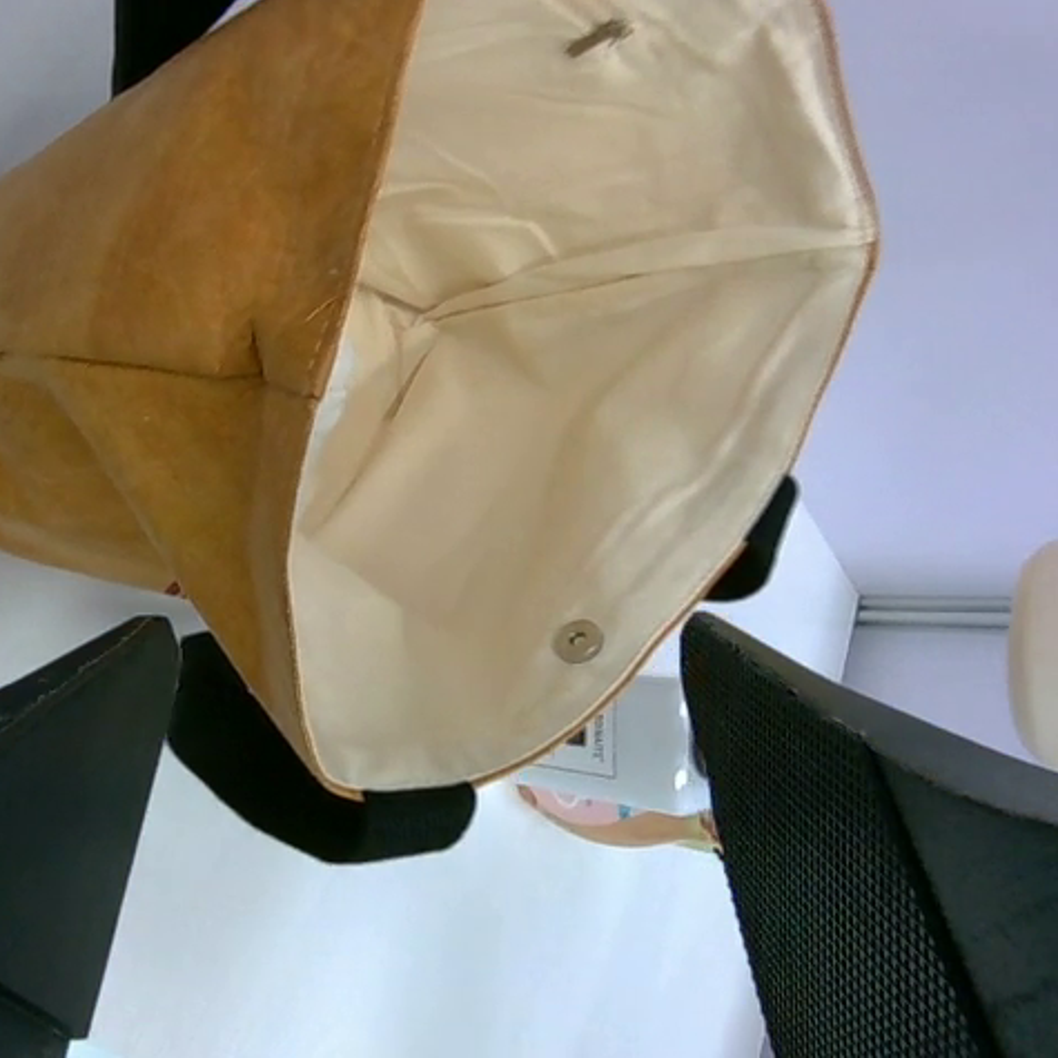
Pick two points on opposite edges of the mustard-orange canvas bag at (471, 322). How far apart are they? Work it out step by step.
True size ~ 32.0 cm
Edges: (95, 576), (838, 76)
Size in pixels = sqrt((838 - 95)**2 + (576 - 76)**2) = 896 px
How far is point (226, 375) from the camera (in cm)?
18.2
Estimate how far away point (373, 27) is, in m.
0.173
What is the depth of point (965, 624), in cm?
98.9
